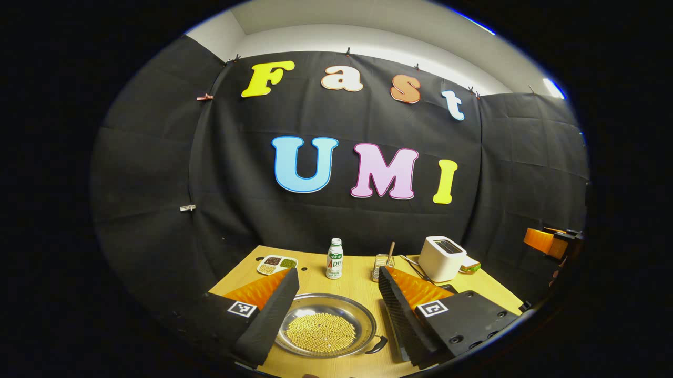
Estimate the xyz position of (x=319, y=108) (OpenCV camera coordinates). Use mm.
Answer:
(-84, -490, 763)

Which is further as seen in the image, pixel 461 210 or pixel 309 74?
pixel 461 210

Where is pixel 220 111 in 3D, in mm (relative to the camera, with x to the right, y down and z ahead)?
(-728, -581, 751)

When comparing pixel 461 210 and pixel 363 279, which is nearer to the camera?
pixel 363 279

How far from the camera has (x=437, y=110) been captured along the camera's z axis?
2.532 ft

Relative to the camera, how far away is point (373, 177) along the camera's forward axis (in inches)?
33.14

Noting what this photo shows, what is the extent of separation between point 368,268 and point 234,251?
761 millimetres

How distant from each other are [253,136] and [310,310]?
91.2 cm

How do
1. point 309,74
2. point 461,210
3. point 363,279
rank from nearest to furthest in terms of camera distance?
1. point 363,279
2. point 309,74
3. point 461,210

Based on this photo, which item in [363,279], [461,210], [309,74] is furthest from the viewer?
[461,210]

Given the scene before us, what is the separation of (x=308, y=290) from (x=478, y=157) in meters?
1.276

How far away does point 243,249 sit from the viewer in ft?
2.650

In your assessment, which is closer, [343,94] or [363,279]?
[363,279]

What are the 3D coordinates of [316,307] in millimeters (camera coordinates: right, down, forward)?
(-64, 413, 411)

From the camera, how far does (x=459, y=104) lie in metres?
0.765

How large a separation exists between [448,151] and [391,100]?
1.507 ft

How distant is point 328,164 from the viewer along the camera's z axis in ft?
2.634

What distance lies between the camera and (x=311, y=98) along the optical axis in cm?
75.8

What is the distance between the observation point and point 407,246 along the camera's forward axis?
899mm

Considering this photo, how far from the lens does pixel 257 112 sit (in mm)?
756

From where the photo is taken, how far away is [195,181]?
30.22 inches

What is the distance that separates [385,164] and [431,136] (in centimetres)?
33.5

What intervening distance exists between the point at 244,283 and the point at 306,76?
1.207 meters
